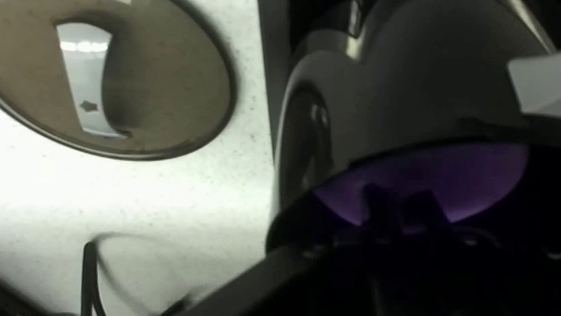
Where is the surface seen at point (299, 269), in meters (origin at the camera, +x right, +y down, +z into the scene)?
(0.004, 0.025, 0.112)

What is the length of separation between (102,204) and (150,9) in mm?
159

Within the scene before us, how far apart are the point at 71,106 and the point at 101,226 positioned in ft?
0.394

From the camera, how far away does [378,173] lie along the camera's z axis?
0.513 feet

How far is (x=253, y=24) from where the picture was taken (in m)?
0.191

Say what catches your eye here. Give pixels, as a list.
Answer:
- glossy black pot [410, 91]

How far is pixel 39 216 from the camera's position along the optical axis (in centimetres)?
32.2

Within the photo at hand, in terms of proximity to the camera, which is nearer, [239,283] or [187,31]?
[239,283]

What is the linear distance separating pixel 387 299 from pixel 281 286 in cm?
2.3

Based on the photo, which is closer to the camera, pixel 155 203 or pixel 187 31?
pixel 187 31

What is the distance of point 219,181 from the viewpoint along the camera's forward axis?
0.908ft

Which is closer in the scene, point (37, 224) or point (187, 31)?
point (187, 31)

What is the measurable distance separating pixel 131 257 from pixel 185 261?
0.039 meters

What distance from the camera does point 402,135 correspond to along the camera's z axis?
107 millimetres

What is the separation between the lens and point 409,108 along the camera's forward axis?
4.41 inches

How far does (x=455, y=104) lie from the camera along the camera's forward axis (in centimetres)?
10.7

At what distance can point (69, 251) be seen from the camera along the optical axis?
0.359 m

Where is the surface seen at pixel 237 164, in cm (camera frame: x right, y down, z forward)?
(-2.2, 0.4, 26.4)
